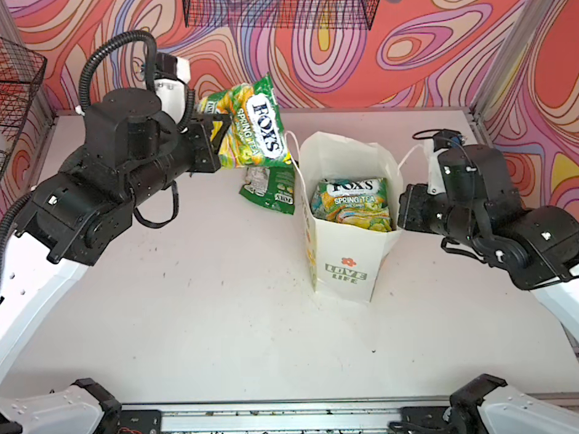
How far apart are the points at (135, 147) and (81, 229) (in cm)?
9.2
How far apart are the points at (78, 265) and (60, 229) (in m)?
0.040
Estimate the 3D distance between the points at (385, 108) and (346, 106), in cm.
11.2
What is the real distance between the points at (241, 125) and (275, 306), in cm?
43.9
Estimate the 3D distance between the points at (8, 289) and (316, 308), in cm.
63.2
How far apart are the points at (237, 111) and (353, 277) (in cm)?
39.2
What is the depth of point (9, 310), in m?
0.391
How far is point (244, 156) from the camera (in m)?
0.618
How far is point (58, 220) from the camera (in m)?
0.411
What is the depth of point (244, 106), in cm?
61.1
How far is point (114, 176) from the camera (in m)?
0.434
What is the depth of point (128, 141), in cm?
43.3
